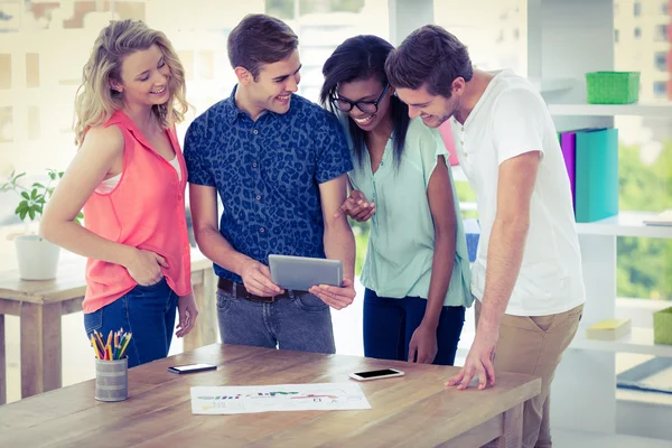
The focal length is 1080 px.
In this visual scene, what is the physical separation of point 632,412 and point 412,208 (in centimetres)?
169

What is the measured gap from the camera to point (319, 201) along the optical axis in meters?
2.98

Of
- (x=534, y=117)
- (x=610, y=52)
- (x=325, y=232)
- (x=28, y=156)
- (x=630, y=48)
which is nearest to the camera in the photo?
(x=534, y=117)

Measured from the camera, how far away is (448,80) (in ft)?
8.54

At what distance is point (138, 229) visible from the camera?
9.41 ft

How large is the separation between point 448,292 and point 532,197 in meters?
0.50

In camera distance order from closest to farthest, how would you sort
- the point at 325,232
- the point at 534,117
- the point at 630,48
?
the point at 534,117 < the point at 325,232 < the point at 630,48

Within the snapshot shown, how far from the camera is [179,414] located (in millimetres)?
2268

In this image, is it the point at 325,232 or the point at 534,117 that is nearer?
the point at 534,117

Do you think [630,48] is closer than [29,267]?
No

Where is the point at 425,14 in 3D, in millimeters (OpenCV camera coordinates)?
(326, -770, 3961)

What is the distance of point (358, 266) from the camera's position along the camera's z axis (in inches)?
320

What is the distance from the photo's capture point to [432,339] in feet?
9.71

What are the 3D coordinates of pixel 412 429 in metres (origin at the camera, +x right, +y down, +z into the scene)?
(0.15, 0.41, 2.16)

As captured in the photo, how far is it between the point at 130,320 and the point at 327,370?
22.9 inches

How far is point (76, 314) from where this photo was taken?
5.12m

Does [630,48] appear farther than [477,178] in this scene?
Yes

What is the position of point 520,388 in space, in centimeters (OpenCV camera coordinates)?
(42, 37, 244)

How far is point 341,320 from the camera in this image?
224 inches

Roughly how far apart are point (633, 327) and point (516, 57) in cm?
341

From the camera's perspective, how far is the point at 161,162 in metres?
2.89

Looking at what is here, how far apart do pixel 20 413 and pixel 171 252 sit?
29.7 inches

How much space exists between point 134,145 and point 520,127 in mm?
1015
